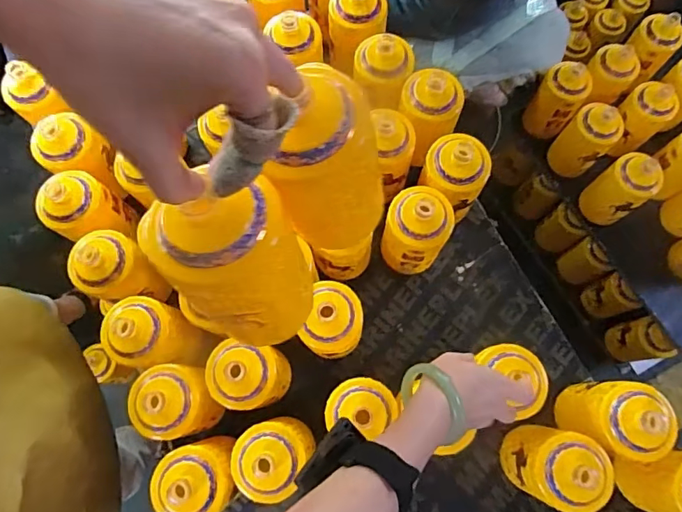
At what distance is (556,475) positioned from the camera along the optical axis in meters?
0.548

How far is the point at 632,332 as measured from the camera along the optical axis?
1.057 metres

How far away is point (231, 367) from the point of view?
0.575 metres

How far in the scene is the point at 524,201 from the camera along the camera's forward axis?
1.196m

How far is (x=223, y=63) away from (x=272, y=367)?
0.466m

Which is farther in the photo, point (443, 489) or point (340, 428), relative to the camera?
point (443, 489)

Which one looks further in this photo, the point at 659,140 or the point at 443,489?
the point at 659,140

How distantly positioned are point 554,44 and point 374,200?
841 mm

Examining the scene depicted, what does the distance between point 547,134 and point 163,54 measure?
40.08 inches

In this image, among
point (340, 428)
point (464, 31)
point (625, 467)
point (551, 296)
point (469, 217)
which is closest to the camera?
point (340, 428)

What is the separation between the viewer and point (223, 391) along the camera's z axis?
582 mm

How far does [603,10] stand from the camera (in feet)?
4.582

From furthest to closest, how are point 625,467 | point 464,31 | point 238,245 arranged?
1. point 464,31
2. point 625,467
3. point 238,245

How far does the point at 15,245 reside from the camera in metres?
1.352

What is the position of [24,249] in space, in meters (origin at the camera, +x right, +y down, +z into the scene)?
(-0.876, -0.018, 1.356)

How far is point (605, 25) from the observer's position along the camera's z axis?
4.502ft

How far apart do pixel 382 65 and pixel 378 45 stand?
28 mm

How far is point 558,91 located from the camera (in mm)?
958

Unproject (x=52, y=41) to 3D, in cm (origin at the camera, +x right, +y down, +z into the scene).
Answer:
(-11.0, -8.2, 18.7)

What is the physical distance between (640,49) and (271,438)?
104.0 centimetres

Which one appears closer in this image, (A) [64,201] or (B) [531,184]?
(A) [64,201]

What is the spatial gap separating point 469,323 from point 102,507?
1.900 feet

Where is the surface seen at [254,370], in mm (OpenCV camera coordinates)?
(-104, 137, 587)
